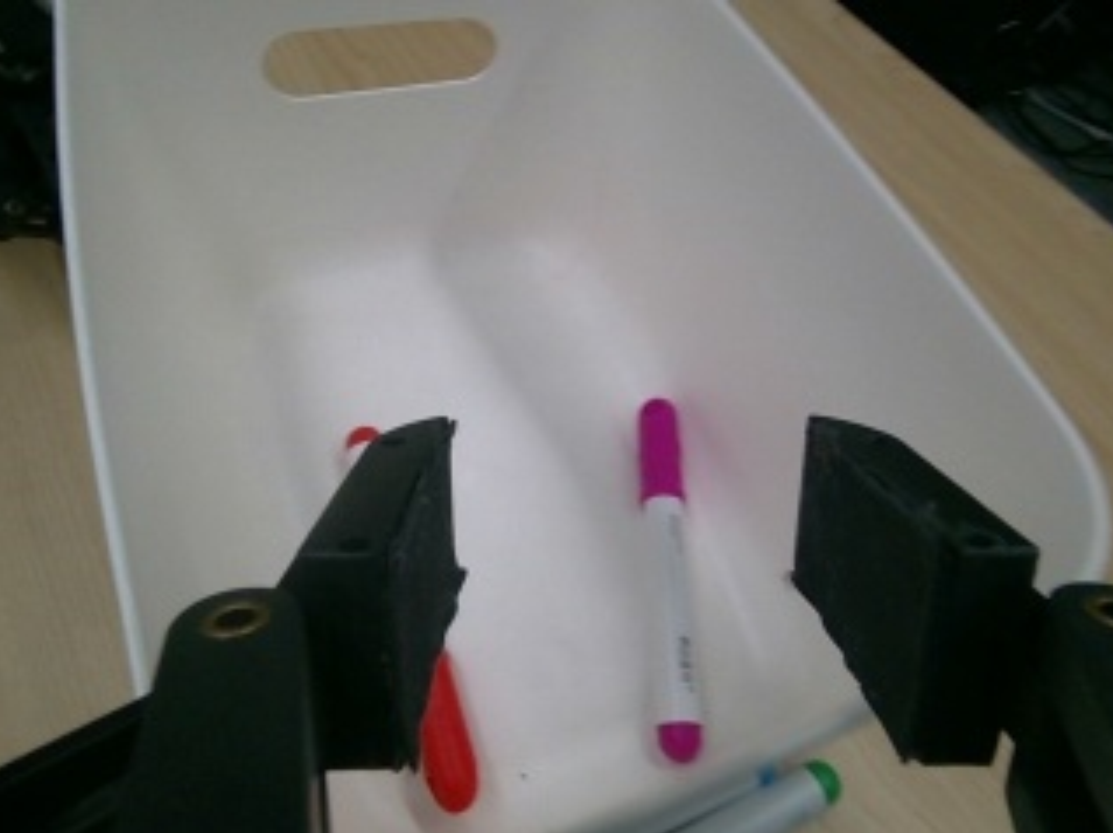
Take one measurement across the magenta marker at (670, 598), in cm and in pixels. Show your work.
True span ~ 13.0 cm
Endpoints: (658, 400), (681, 759)
Span in the image = sqrt((681 - 658)**2 + (759 - 400)**2) = 360 px
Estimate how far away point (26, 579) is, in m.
0.26
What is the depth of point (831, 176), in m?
0.20
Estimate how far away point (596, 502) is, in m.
0.29
